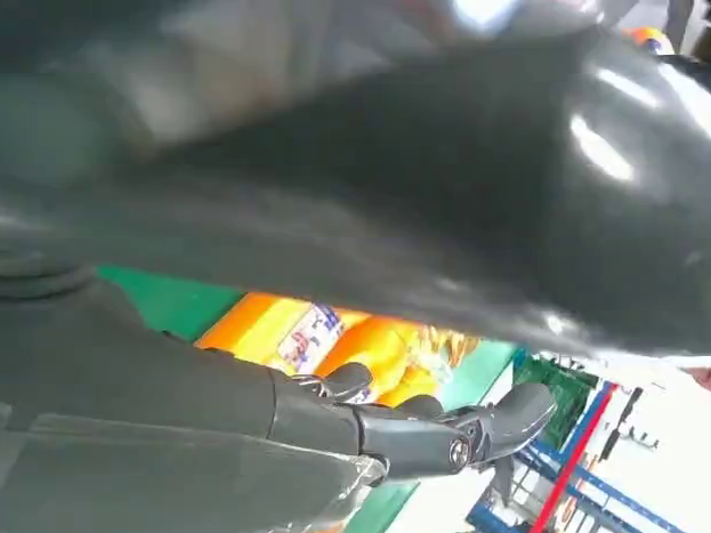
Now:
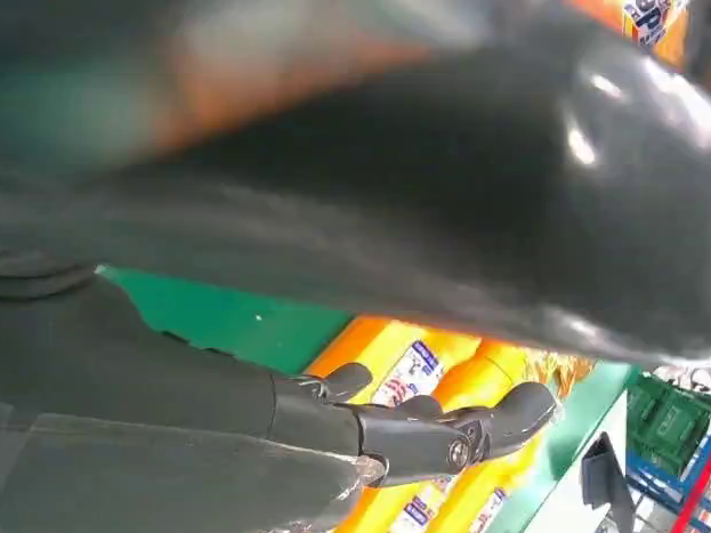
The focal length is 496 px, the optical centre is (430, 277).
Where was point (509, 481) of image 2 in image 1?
hidden
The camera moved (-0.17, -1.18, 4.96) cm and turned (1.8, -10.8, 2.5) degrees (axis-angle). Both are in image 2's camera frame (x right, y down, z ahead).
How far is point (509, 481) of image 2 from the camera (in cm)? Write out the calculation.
In image 1: hidden, so can't triangulate
Depth ≈ 49.3 cm
